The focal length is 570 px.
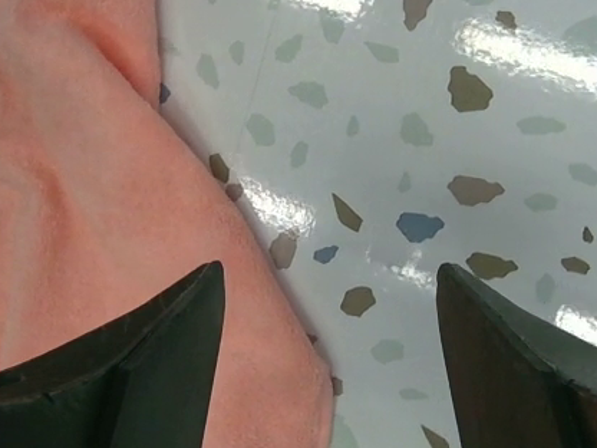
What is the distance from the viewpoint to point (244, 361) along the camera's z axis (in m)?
0.258

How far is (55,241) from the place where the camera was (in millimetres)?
291

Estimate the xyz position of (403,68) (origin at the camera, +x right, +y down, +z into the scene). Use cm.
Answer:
(4.2, -6.2, 22.0)

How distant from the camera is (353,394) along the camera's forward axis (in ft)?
0.818

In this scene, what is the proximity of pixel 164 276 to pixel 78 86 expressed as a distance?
99 mm

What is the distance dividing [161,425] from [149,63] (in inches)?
7.63

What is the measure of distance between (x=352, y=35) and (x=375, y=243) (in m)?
0.085

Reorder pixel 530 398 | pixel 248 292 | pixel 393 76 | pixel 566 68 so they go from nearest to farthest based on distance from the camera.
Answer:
pixel 530 398 → pixel 566 68 → pixel 393 76 → pixel 248 292

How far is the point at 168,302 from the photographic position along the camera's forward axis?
0.114m

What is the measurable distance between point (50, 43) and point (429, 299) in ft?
0.698

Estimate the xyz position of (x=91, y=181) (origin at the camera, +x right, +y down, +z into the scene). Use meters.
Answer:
(-0.099, -0.020, 0.275)

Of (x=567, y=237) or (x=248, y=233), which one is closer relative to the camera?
(x=567, y=237)

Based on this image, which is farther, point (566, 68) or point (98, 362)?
point (566, 68)

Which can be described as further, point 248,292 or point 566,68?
point 248,292

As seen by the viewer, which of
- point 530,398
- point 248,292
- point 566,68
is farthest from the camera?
point 248,292

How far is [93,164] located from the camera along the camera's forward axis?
274 mm

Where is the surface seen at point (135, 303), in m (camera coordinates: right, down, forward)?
(-0.076, 0.037, 0.272)

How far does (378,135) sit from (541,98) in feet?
0.210

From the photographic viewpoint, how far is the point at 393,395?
0.797ft

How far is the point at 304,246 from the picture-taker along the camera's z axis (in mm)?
246

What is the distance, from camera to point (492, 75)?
208mm

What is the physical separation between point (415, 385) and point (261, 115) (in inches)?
5.22

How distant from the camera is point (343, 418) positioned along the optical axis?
0.830ft
